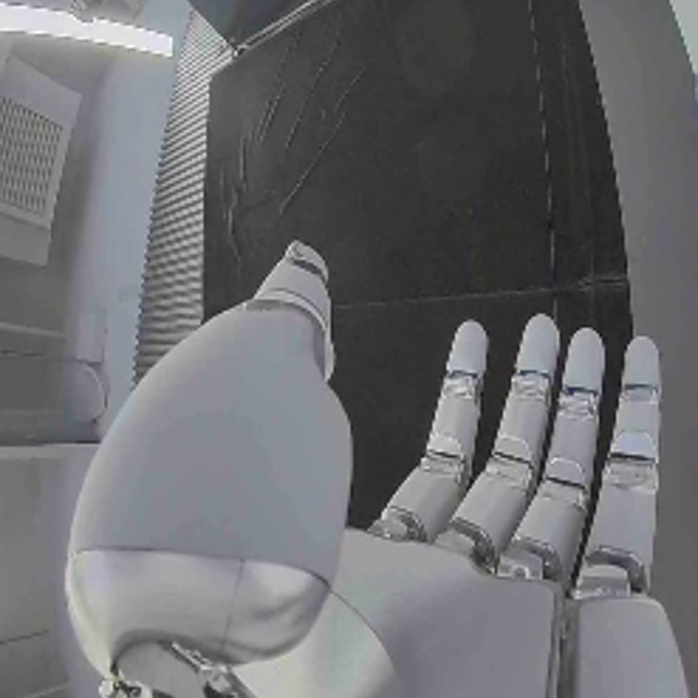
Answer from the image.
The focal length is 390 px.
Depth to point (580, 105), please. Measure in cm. 64.5 centimeters
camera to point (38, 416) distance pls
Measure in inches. 70.3 inches
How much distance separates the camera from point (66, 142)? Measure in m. 1.677 meters
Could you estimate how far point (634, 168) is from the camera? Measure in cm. 34.2 centimeters
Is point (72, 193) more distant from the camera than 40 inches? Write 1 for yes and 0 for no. 1
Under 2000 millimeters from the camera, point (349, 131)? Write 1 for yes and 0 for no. 1
